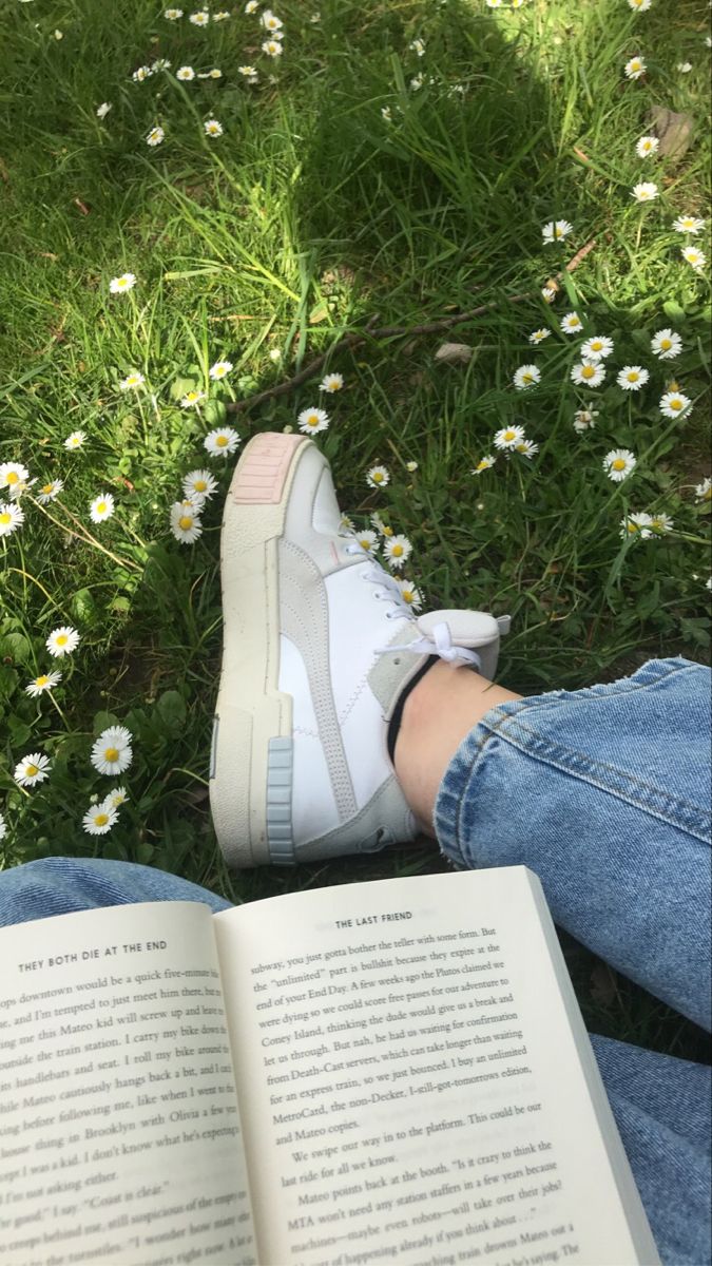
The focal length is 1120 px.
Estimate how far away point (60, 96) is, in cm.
90.8
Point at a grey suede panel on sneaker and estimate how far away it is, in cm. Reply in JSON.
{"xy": [314, 658], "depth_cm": 70.3}
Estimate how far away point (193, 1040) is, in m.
0.49
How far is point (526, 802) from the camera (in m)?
0.57
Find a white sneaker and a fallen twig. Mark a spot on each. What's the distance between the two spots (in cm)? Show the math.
White sneaker: at (313, 669), depth ~ 69.9 cm
Fallen twig: at (389, 331), depth ~ 81.7 cm
Difference across the image ~ 24.6 cm
Depth difference = 81.7 - 69.9 = 11.8 cm
Distance = sqrt(difference across the image**2 + depth difference**2) = sqrt(24.6**2 + 11.8**2) = 27.3 cm
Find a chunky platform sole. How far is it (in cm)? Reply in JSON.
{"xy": [252, 665], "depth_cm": 70.3}
